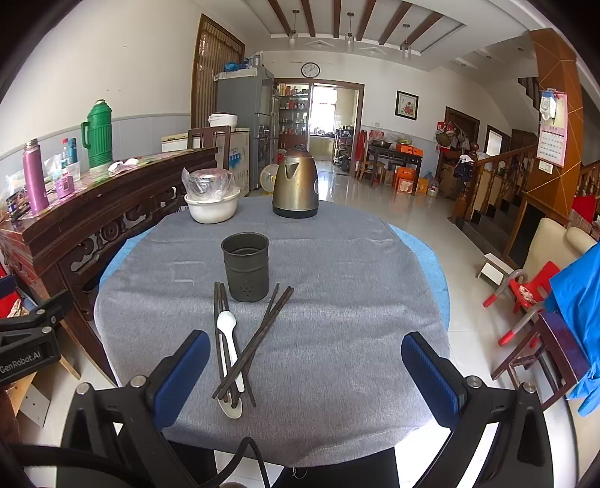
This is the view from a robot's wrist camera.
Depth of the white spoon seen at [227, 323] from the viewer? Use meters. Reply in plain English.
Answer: The z-distance from the camera to the white spoon seen at [227, 323] is 0.331 m.
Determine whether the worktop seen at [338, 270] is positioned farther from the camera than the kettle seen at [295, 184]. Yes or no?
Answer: No.
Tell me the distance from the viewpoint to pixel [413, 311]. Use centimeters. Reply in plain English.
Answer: Relative to the camera, pixel [413, 311] sits at a depth of 39.1 cm.
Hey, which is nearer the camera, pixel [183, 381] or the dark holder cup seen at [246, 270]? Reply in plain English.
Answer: Between pixel [183, 381] and the dark holder cup seen at [246, 270], the one that comes first in depth is pixel [183, 381].
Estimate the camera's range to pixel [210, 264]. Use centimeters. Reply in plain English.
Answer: In camera coordinates, pixel [210, 264] has a depth of 48.8 cm.
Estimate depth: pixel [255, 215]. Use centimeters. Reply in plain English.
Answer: Along the camera's viewing axis, pixel [255, 215] is 73.7 cm out.
